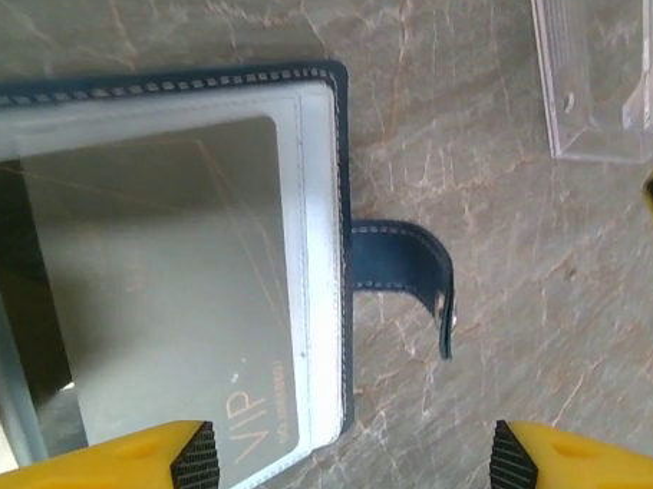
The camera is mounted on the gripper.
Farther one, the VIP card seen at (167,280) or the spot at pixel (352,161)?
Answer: The spot at pixel (352,161).
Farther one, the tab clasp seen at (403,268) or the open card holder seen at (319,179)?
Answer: The tab clasp.
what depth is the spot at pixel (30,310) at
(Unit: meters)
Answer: Around 0.095 meters.
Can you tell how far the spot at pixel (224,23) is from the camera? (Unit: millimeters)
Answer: Around 113 millimeters.
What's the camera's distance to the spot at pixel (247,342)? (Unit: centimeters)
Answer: Around 12.7 centimeters.
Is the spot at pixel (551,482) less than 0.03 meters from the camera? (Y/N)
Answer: N.
